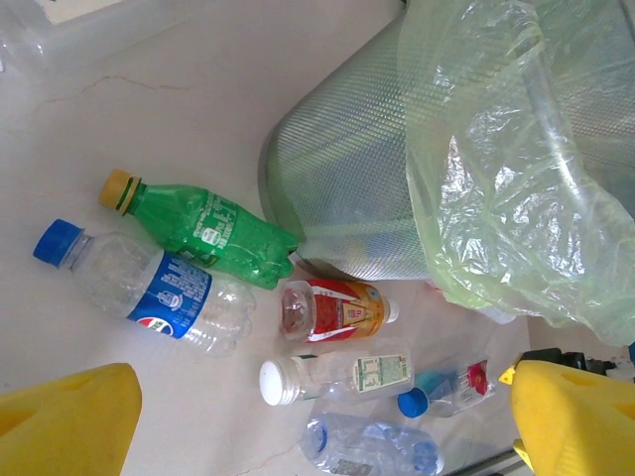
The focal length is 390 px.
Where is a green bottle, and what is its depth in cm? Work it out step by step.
Position in the image: (201, 227)
Opposite edges: (104, 184), (293, 265)
Apparent size = sqrt((293 - 104)**2 + (265 - 184)**2) = 206 px
Actual size ~ 16.0 cm
Depth = focal length * actual size / apparent size = 390 * 16.0 / 206 = 30.3 cm
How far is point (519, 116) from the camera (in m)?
0.169
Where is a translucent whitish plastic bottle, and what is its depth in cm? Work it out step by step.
Position in the image: (140, 283)
Opposite edges: (39, 242), (250, 326)
Apparent size = sqrt((250 - 39)**2 + (326 - 242)**2) = 227 px
Actual size ~ 15.5 cm
Depth = focal length * actual size / apparent size = 390 * 15.5 / 227 = 26.6 cm
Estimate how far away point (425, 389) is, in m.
0.462
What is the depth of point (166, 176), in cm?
34.3
